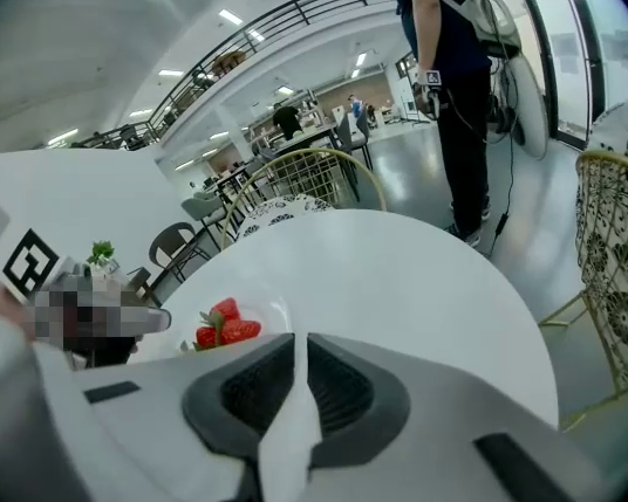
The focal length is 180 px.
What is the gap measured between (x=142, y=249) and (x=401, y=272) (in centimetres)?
323.5

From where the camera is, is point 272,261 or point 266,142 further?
point 266,142

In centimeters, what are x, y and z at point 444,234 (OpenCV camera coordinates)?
(14.3, -1.8, 17.1)

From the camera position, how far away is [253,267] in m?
0.27

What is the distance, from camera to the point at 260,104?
3.23m

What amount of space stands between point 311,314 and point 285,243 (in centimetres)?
14.4

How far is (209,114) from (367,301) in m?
5.48

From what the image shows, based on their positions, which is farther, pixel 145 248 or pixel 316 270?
pixel 145 248

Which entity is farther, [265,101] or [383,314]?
[265,101]

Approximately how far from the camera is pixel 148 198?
7.395 ft

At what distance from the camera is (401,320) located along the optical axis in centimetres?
12.7

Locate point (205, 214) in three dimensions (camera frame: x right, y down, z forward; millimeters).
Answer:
(-1192, -404, 1736)

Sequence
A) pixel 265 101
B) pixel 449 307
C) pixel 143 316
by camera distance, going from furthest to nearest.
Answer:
pixel 265 101, pixel 143 316, pixel 449 307

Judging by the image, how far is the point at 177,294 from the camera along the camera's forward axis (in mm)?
292

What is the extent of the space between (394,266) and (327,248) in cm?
9.2

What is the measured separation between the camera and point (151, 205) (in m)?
2.30

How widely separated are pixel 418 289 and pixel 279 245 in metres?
0.21

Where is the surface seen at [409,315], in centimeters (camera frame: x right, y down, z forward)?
(7.6, 5.1, 12.7)

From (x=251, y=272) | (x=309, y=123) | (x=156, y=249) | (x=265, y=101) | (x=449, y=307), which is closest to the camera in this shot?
(x=449, y=307)

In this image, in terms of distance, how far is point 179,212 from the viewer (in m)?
2.83

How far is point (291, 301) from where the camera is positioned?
0.624 feet

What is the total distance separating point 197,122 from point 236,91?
1.40 meters

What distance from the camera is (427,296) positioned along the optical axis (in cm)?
13.2
